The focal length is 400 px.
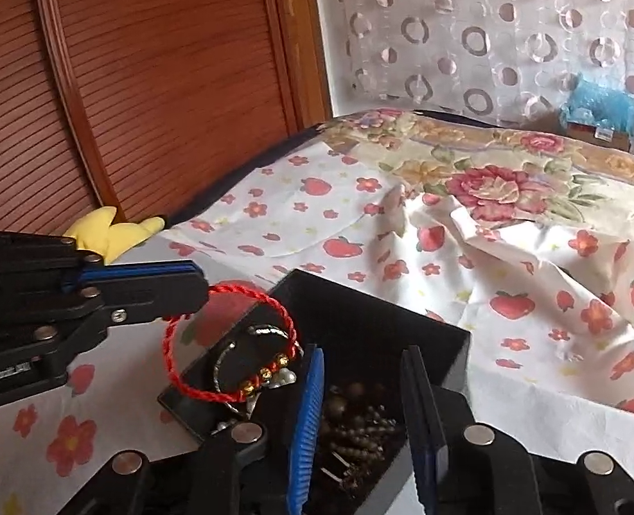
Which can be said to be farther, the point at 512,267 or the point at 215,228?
the point at 215,228

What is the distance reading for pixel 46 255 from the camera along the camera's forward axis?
5.63 inches

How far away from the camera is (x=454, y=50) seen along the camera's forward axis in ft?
5.479

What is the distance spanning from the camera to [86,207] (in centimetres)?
84.3

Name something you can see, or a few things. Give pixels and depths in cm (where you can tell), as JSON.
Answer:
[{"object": "red cord bracelet", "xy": [230, 342]}, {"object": "black jewelry box", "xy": [365, 336], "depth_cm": 23.9}, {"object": "strawberry-print sheet", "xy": [589, 406], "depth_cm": 19.1}]

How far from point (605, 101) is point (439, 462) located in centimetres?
191.0

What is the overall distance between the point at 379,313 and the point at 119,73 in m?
0.886

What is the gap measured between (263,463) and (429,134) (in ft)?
4.145

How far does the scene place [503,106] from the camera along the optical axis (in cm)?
169.2

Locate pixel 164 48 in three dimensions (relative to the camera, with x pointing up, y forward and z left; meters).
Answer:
(0.527, 0.856, 0.402)

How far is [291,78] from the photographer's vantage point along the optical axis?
1243mm

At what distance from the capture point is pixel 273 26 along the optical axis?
1.101 m

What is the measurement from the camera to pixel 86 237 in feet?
1.934

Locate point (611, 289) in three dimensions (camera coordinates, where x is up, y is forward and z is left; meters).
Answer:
(-0.055, 0.535, -0.498)

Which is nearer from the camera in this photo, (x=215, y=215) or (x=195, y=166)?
(x=215, y=215)

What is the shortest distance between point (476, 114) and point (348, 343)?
191.5 cm

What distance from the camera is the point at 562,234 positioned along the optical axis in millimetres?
708
